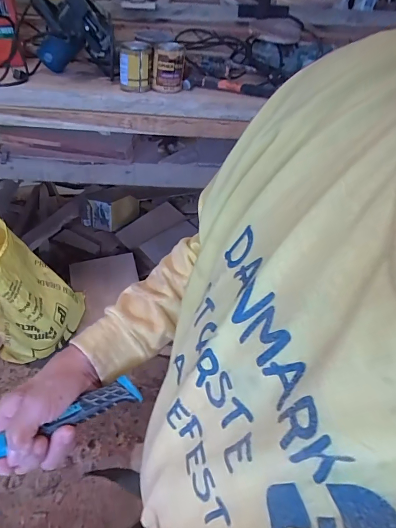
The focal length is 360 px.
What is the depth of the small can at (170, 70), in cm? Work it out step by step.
Opposite edges: (169, 42), (168, 93)
Actual size ≈ 13.9 cm
Size in the image = sqrt((169 - 168)^2 + (93 - 42)^2) = 51 px
Distance = focal length * actual size / size in the image = 360 * 13.9 / 51 = 98.1 cm
